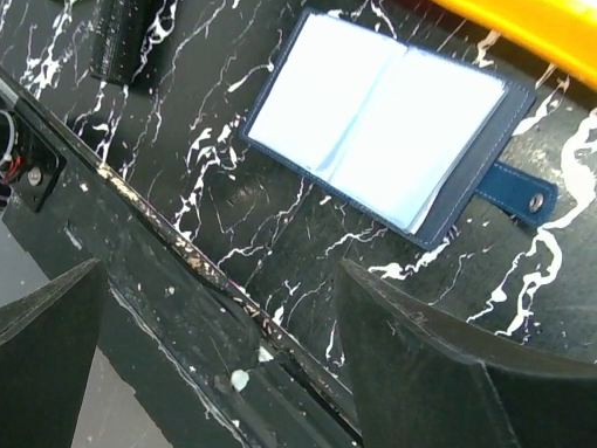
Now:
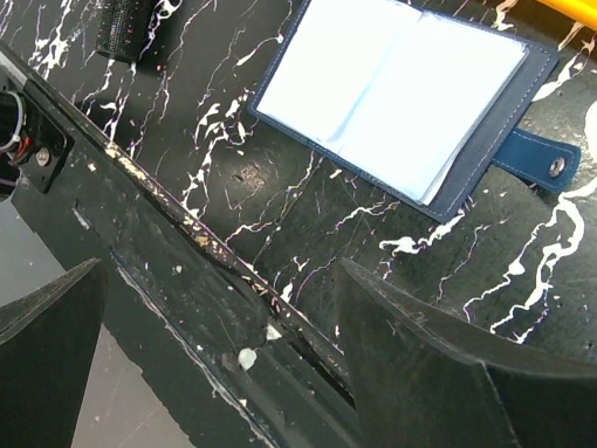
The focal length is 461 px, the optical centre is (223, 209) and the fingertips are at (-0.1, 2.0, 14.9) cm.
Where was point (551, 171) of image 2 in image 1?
[530, 206]
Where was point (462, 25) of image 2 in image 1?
[445, 61]
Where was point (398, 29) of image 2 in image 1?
[384, 63]
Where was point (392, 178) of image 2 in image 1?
[380, 206]
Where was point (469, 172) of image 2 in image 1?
[454, 202]
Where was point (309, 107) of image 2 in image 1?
[299, 135]
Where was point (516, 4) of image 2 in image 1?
[496, 42]
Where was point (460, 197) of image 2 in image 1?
[445, 226]
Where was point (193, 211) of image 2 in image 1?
[186, 233]
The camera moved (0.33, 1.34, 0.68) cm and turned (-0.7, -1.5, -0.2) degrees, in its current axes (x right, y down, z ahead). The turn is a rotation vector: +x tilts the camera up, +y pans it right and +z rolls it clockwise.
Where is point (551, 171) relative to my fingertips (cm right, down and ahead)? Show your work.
Same point in image 1: (530, 206)
Lens distortion: small
Corrected for the turn = (530, 206) rotated by (0.7, 1.5, 0.2) degrees = (548, 201)
Parallax in y = 201 - 171 = 30 px
Pixels from centre = 201 - 209 = -8 px
Depth = (focal length * move down - pixels from centre * move ahead) / parallax = (461 * 1.34 - (-8) * 0.68) / 30 = (617.74 - (-5.44)) / 30 = 623.18 / 30 = 20.8 cm
Right of the camera ~ 15.1 cm
Down from the camera ~ -1.7 cm
Offset = (right, down, depth) - fingertips = (15.1, -1.7, 20.8) - (-0.1, 2.0, 14.9) = (15.2, -3.7, 5.9) cm
If I closed now, would that point be between the fingertips? no
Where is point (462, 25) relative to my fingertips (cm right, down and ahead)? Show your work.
Same point in image 1: (445, 61)
Lens distortion: small
Corrected for the turn = (445, 61) rotated by (0.7, 1.5, 0.2) degrees = (462, 54)
Parallax in y = 54 - 25 = 29 px
Pixels from centre = 54 - 209 = -155 px
Depth = (focal length * move down - pixels from centre * move ahead) / parallax = (461 * 1.34 - (-155) * 0.68) / 29 = (617.74 - (-105.4)) / 29 = 723.14 / 29 = 24.9 cm
Right of the camera ~ 13.1 cm
Down from the camera ~ -10.1 cm
Offset = (right, down, depth) - fingertips = (13.1, -10.1, 24.9) - (-0.1, 2.0, 14.9) = (13.2, -12.1, 10.0) cm
If I closed now, would that point be between the fingertips? no
